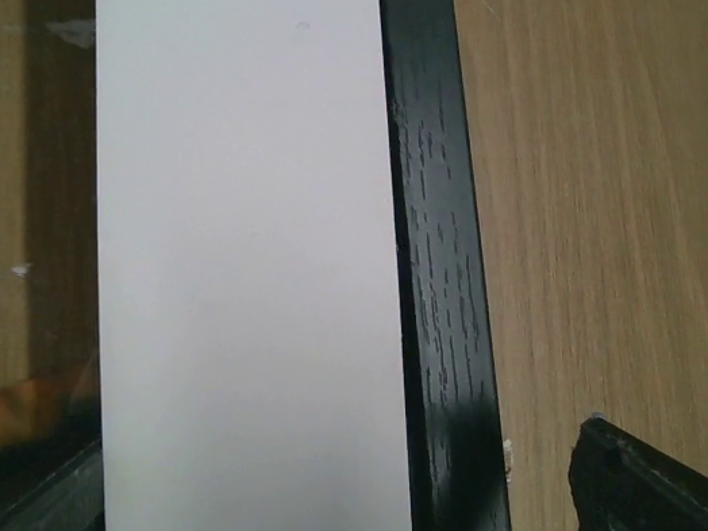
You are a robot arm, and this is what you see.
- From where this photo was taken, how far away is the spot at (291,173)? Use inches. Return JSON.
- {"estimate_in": 3.4}
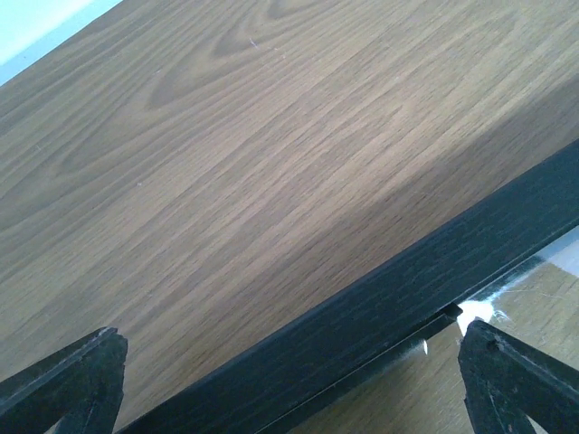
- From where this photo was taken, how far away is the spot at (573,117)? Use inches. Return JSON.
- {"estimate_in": 5.1}
